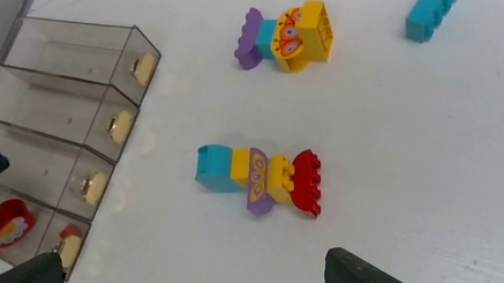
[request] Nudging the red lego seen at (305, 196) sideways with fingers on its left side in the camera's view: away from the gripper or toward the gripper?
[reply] Away from the gripper.
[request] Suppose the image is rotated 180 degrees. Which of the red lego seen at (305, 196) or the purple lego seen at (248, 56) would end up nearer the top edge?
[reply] The red lego.
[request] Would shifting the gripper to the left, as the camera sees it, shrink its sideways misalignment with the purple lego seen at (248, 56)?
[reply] No.
